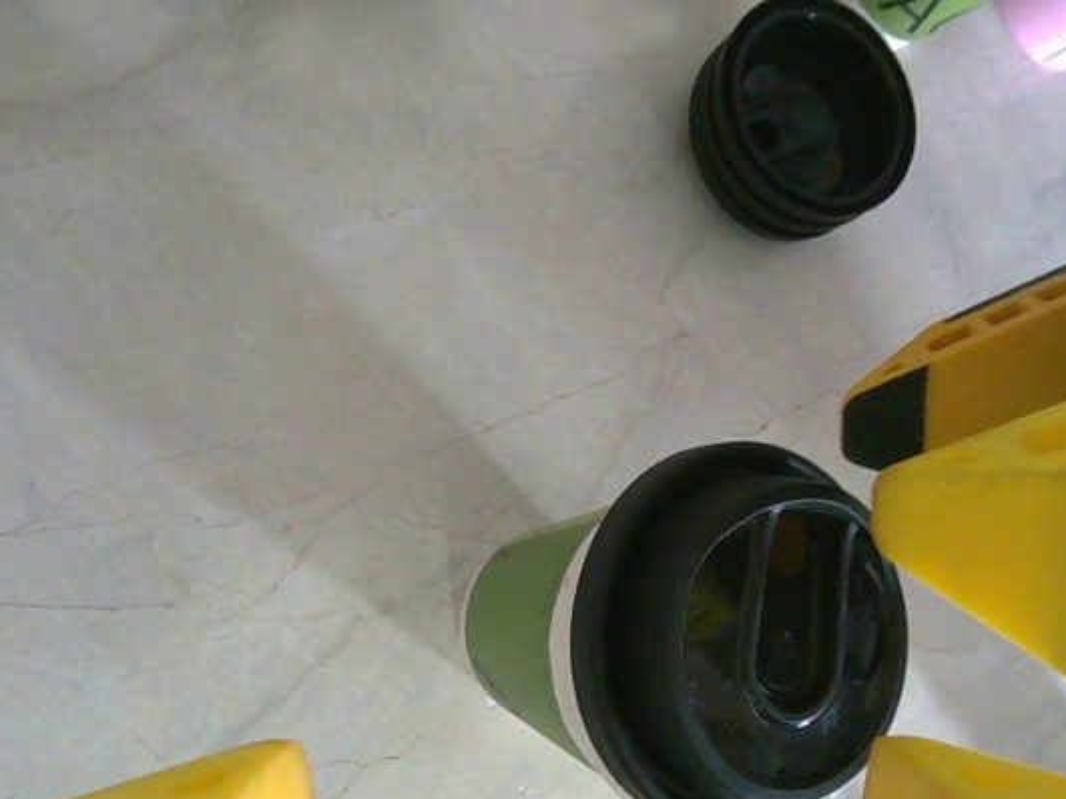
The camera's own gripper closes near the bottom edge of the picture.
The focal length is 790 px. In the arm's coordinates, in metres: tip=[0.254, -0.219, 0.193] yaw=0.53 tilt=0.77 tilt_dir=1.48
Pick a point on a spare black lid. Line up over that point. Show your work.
Spare black lid: pixel (804, 109)
Where the gripper would land: (307, 670)
Error right in the image ≈ 0.180 m
Error up in the image ≈ 0.222 m
Image right, in the arm's axes = (cos(yaw), sin(yaw)) = (cos(0.53), sin(0.53)) = (0.863, 0.506)
Image up, in the arm's axes = (-sin(yaw), cos(yaw)) = (-0.506, 0.863)
Move = error right · image right + error up · image up = 0.180 · (0.863, 0.506) + 0.222 · (-0.506, 0.863) = (0.043, 0.283) m
Goal = tip + move = (0.254, -0.219) + (0.043, 0.283) = (0.297, 0.064) m
Length of the move = √(0.043² + 0.283²) = 0.286 m
Lined up before moving (within 0.02 m)? 0.286 ≥ 0.02, so no
